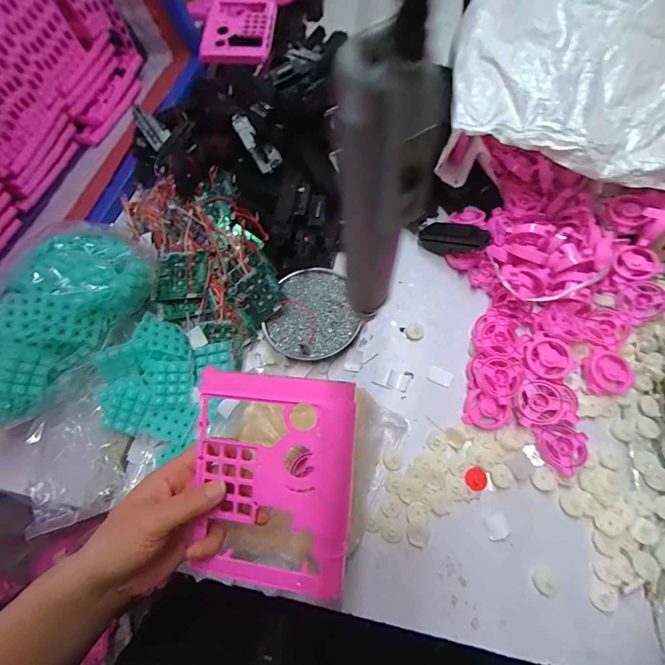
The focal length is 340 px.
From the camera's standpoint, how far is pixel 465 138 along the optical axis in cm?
48.7

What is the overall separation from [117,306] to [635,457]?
0.63 metres

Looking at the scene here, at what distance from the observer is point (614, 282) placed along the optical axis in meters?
0.43

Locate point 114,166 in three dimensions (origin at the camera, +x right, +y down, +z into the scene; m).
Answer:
(-0.391, -0.298, 0.604)

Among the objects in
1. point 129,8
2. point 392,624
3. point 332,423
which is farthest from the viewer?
point 129,8

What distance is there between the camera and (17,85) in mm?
514

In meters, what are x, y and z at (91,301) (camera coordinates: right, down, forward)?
(-0.287, -0.036, 0.401)

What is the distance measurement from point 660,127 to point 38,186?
0.91 meters

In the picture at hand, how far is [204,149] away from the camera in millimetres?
524

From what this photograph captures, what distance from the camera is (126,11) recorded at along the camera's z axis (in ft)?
2.08

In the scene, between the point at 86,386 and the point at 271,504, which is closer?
the point at 271,504

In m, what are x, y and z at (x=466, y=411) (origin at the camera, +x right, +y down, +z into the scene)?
(0.158, 0.093, 0.395)

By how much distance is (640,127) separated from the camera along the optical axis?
380 millimetres

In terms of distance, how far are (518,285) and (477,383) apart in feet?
0.43

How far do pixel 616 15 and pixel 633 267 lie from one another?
0.28 meters

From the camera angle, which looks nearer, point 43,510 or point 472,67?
point 43,510

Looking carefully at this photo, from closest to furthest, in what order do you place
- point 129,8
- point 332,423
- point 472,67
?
point 332,423, point 472,67, point 129,8

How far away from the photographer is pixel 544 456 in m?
0.36

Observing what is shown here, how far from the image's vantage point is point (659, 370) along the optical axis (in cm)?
38.4

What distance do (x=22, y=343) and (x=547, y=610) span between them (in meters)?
0.62

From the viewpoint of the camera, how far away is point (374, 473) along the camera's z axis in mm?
387

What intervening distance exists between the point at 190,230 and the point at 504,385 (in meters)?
0.47
